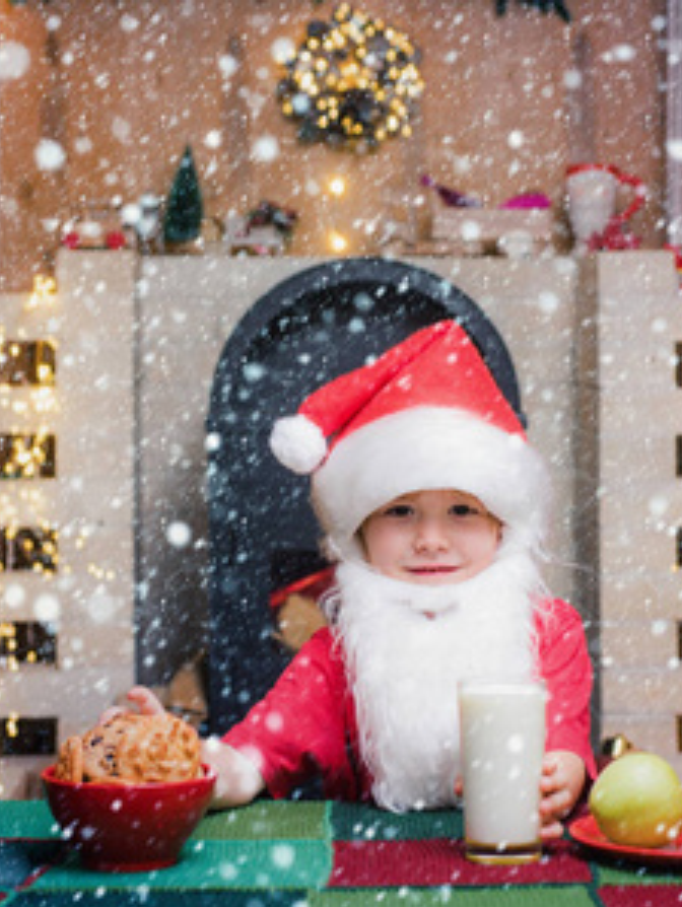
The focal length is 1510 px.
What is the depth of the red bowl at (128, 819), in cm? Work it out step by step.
Edges: (43, 786), (214, 792)
Actual size ≈ 12.1 cm
Size in pixels = √((214 − 43)² + (792 − 786)²) = 171 px
Distance from the camera = focal length × actual size ÷ size in pixels = 1510 × 12.1 ÷ 171 = 106.8 cm
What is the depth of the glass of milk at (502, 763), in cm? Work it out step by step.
Edges: (502, 683), (502, 864)
Actual size ≈ 13.4 cm
Size in pixels = 864 − 683 = 181 px
Distance from the camera = focal length × actual size ÷ size in pixels = 1510 × 13.4 ÷ 181 = 111.8 cm
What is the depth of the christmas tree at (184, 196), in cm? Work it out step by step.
Edges: (189, 146), (171, 248)
Actual size ≈ 20.0 cm
Size in pixels = √((189 − 171)² + (248 − 146)²) = 104 px
Distance from the camera = focal length × actual size ÷ size in pixels = 1510 × 20.0 ÷ 104 = 290.4 cm
